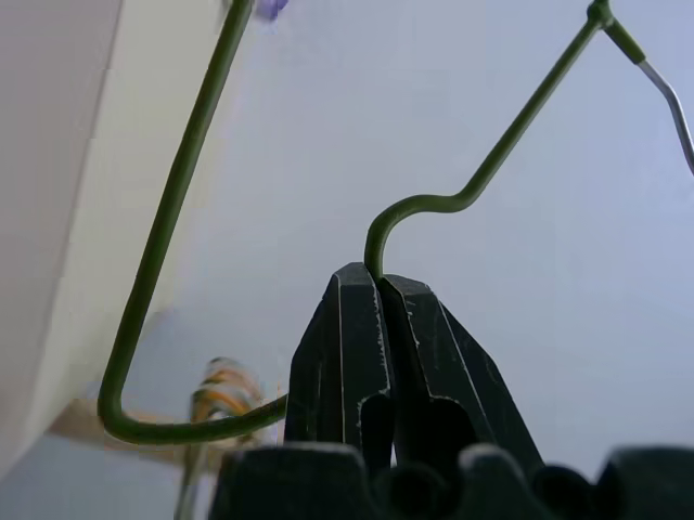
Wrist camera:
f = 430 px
distance from pixel (328, 109) to pixel (598, 263) in cm? Round it. 49 cm.
How far does the camera sit from pixel (55, 349) in cm? Round it. 37 cm.
What's the distance from my viewpoint to pixel (445, 29) in cm? Round it. 63 cm.
For this image, determine the depth of pixel (328, 109). [cm] Round it. 64 cm.
Length of the straight line joining pixel (445, 29) and pixel (418, 156) in cm? Round it. 19 cm.
How far does pixel (569, 316) sit from pixel (55, 349) in cm? Round it. 71 cm.
Estimate the camera's range to pixel (272, 66). [cm] Round it. 62 cm.
What's the z-distance of pixel (569, 316) from the camera in cm? Round it. 71 cm.
